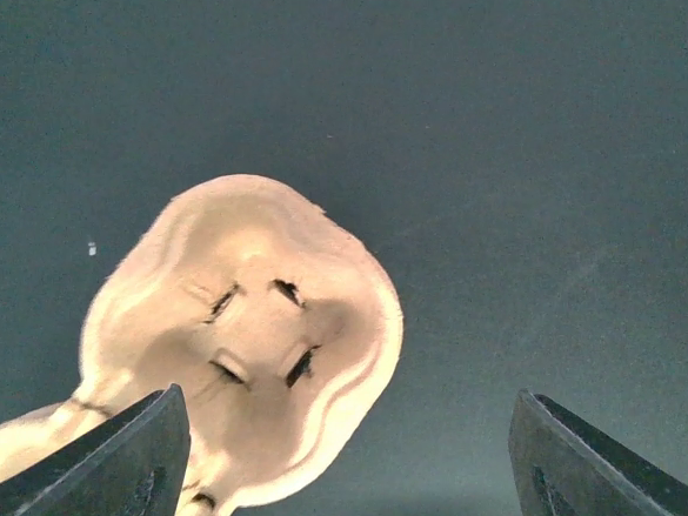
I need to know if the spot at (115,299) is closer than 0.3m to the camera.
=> yes
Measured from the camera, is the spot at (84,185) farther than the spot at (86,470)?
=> yes
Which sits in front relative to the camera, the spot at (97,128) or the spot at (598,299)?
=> I'd say the spot at (598,299).
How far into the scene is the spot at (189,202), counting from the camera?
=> About 0.176m from the camera.
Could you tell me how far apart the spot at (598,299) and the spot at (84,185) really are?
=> Somewhere around 0.276m.
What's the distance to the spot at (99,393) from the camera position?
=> 0.169m.
